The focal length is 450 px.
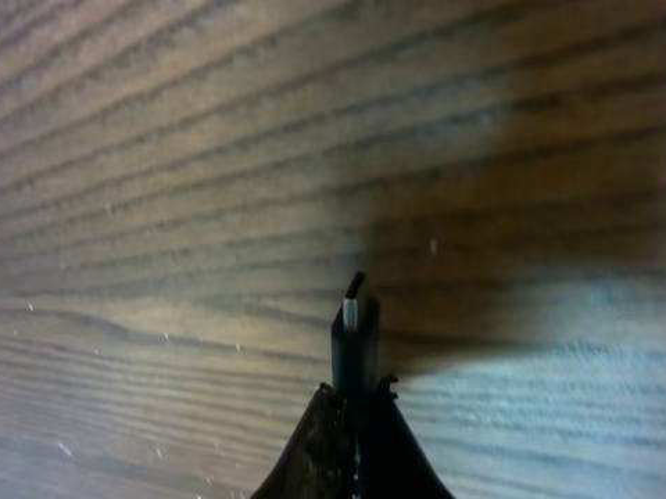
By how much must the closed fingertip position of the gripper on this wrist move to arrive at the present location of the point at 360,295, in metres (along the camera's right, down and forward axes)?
(-0.001, -0.025, -0.008)

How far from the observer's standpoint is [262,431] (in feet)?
0.44

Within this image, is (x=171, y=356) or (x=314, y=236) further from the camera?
(x=171, y=356)

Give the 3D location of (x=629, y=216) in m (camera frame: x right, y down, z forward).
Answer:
(0.049, -0.005, 0.070)

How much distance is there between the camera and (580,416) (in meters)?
0.09

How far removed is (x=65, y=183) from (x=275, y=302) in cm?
6.3

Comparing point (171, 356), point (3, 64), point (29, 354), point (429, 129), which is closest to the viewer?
point (429, 129)

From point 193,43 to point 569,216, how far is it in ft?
0.25

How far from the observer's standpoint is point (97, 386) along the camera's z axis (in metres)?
0.16

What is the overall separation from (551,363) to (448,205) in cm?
3.9

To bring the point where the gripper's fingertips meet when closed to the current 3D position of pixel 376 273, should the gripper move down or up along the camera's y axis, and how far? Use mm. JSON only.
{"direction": "up", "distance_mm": 29}

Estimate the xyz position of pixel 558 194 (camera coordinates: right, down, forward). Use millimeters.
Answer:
(38, -9, 73)

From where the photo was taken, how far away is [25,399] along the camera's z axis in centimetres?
18.2

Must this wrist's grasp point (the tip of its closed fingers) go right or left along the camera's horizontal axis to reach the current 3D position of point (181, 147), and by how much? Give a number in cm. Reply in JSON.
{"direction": "left", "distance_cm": 4.0}

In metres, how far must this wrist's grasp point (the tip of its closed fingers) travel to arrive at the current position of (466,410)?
0.03

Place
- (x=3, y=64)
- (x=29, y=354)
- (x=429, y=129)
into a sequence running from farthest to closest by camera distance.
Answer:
(x=29, y=354) → (x=3, y=64) → (x=429, y=129)

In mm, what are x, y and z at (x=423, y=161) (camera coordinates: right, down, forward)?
(16, -16, 80)

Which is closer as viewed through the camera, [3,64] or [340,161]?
[340,161]

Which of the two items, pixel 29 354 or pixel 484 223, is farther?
pixel 29 354

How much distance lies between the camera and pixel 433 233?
8.5cm

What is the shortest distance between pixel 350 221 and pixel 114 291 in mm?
78

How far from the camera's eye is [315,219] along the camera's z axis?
0.310 feet

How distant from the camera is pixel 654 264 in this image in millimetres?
72

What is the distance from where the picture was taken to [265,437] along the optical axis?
0.13 meters

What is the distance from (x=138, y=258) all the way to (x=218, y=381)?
1.61 inches

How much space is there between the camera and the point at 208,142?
0.318 feet
